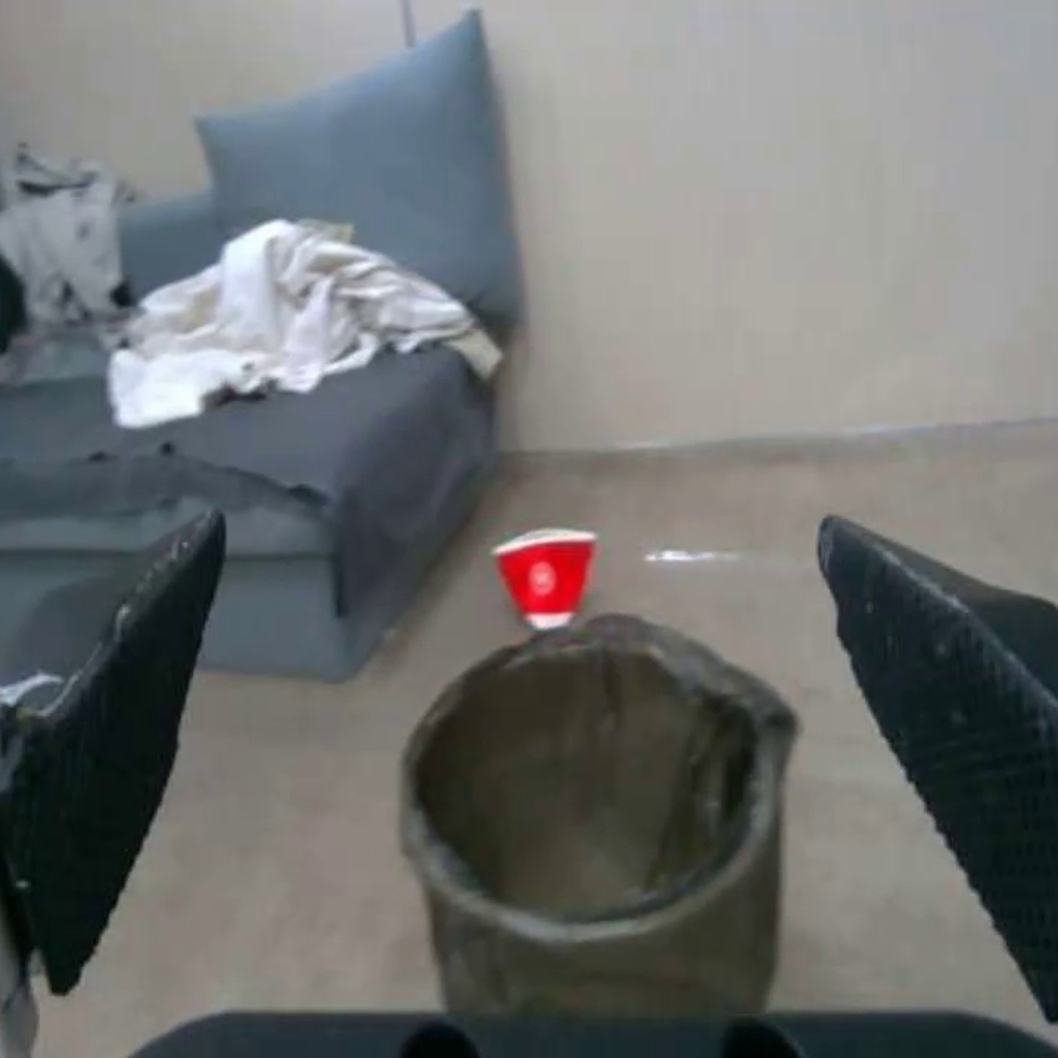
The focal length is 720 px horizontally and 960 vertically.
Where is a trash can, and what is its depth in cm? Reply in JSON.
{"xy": [594, 827], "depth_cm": 61.0}
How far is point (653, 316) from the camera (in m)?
1.493
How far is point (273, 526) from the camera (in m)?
0.994
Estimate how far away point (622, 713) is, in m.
0.577
